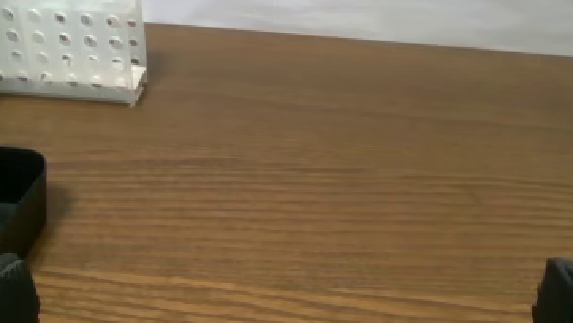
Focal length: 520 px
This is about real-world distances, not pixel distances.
Measured point to point, the point at x=325, y=249 and the point at x=440, y=97 are 25 cm apart.
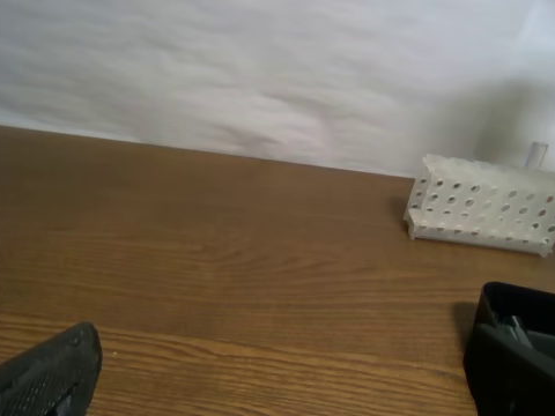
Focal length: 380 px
Measured point to point, the point at x=119, y=32 and the point at x=444, y=80 are 50 cm apart.
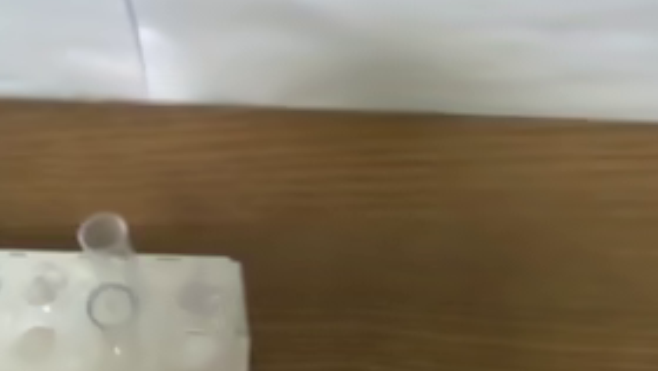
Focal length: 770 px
Measured point to point, the point at x=513, y=184 and the point at x=66, y=224 are 25 cm apart.
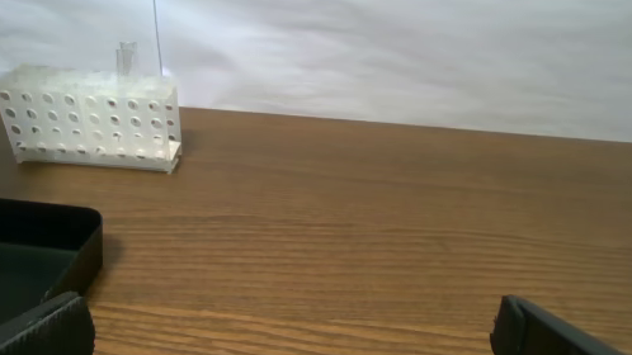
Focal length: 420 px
Measured point to point, the point at x=147, y=208 and the point at x=451, y=83 are 45 cm apart.
